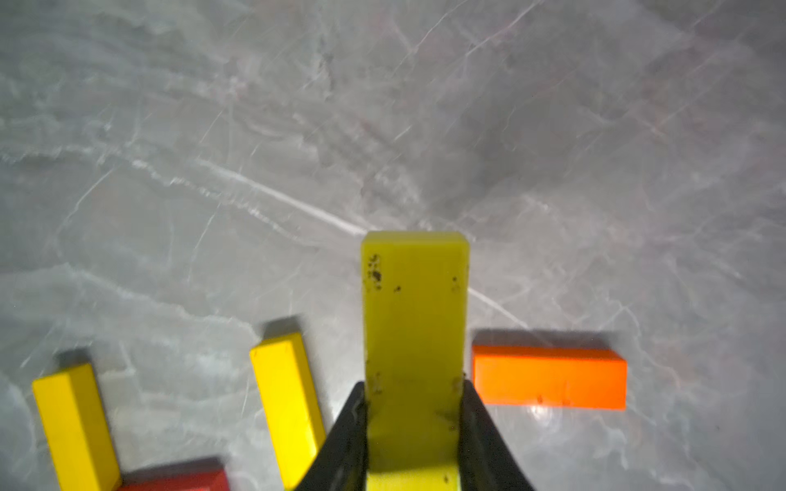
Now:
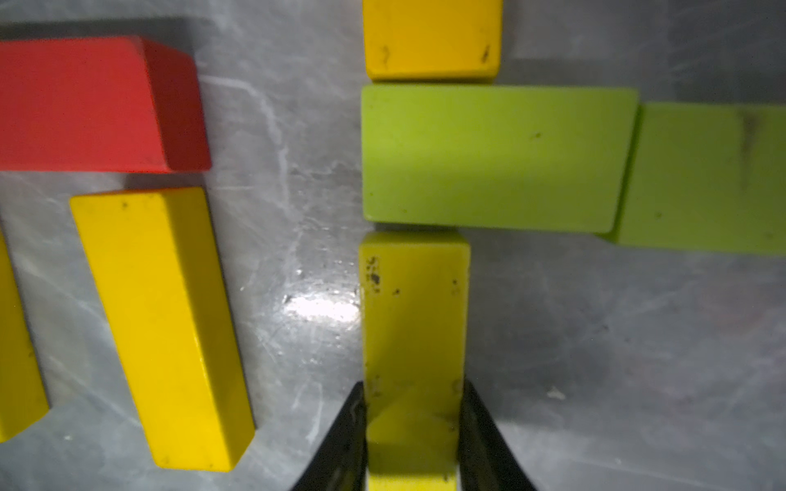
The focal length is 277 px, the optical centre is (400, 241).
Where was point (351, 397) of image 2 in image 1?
on the gripper
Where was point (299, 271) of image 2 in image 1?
out of view
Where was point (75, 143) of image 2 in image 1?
out of view
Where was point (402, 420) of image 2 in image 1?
moved
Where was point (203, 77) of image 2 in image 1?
[227, 473]
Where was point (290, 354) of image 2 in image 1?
out of view
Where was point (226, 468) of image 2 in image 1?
out of view
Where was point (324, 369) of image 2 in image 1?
out of view
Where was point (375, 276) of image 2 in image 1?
moved
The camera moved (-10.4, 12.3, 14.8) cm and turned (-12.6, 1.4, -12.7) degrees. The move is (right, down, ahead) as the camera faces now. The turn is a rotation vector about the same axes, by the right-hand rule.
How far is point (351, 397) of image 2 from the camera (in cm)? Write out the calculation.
Same point in image 1: it moves with the camera, so can't triangulate
Depth by eye ≈ 8.6 cm
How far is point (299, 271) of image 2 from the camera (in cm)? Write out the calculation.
Same point in image 1: out of view, so can't triangulate
Depth by eye ≈ 9.1 cm
